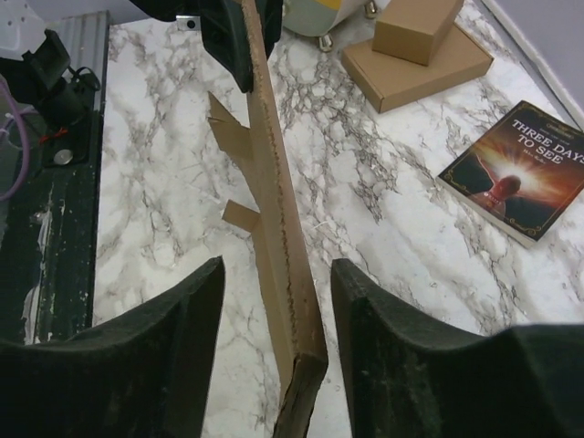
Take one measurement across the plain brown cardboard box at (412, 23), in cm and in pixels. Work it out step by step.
Actual span ~ 10.9 cm
Opposite edges: (381, 14), (447, 33)
Span in the image = sqrt((447 - 381)**2 + (33 - 14)**2) = 69 px
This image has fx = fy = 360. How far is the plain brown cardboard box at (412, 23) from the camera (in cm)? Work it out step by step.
Distance = focal length * actual span / span in the image = 360 * 10.9 / 69 = 56.9 cm
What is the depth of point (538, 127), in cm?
52.0
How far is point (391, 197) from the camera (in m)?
0.491
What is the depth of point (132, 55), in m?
0.667
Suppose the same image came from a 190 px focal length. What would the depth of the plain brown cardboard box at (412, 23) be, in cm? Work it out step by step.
Distance = focal length * actual span / span in the image = 190 * 10.9 / 69 = 30.0 cm
